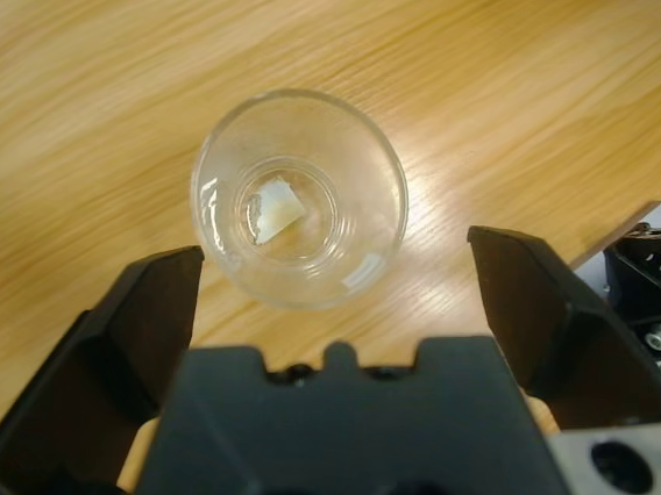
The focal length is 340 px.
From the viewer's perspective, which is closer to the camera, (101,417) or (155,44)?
(101,417)

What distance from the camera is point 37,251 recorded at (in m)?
0.17

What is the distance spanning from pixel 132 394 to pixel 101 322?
2.0 centimetres

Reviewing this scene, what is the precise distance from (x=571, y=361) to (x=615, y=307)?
0.22 m

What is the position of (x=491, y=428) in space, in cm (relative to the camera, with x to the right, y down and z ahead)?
(2.2, 2.5, 4.6)

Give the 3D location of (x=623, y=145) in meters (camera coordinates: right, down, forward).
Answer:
(0.205, -0.071, 0.243)

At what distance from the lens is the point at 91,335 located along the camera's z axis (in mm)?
70

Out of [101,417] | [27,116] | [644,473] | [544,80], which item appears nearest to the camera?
[644,473]

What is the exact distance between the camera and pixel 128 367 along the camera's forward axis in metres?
0.08

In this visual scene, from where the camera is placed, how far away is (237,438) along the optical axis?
0.05 metres

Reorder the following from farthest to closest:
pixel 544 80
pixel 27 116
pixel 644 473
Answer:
pixel 544 80
pixel 27 116
pixel 644 473

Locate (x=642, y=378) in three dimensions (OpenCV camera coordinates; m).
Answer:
(0.057, 0.024, 0.060)

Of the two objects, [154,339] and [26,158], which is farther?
[26,158]

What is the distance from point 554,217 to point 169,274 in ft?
0.79

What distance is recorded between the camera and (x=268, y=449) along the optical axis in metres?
0.04

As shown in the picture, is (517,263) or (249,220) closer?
(517,263)

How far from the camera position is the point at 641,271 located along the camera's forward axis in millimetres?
219

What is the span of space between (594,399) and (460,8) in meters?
0.22

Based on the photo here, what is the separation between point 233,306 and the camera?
191mm

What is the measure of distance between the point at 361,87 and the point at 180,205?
119 millimetres

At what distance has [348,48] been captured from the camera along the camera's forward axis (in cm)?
19.7

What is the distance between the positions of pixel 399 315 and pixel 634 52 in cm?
24.8

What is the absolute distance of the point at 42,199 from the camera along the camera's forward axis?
16.8cm
